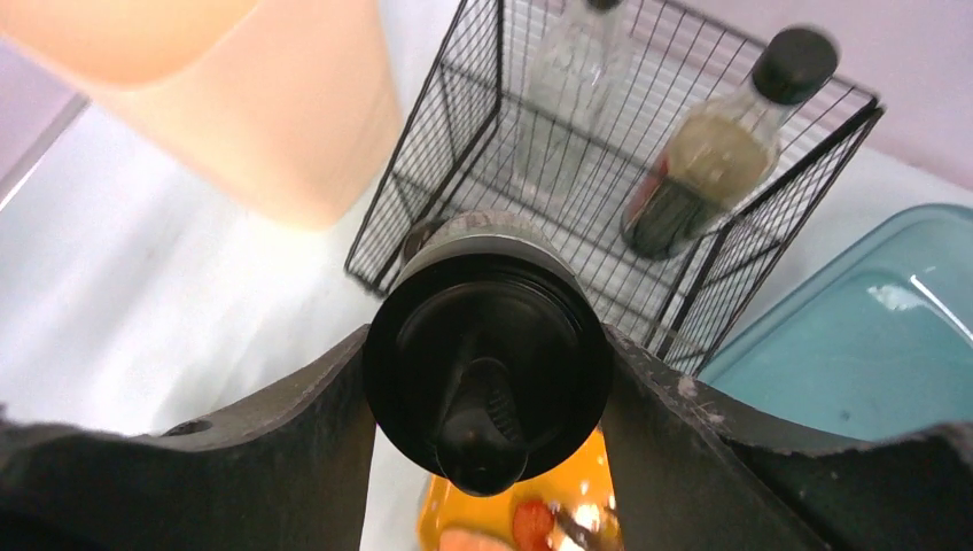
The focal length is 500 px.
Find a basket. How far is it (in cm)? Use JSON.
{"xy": [674, 301], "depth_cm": 47.2}
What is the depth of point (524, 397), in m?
0.12
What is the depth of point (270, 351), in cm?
47.4
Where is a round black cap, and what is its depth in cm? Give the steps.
Pixel: (795, 66)
Endpoints: (768, 47), (821, 85)
Size in the image = sqrt((821 - 768)^2 + (85 - 47)^2) = 65 px
Real size ≈ 3.0 cm
Depth = focal length * real size / size in the image = 500 * 3.0 / 65 = 23.1 cm
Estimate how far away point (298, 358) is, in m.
0.47
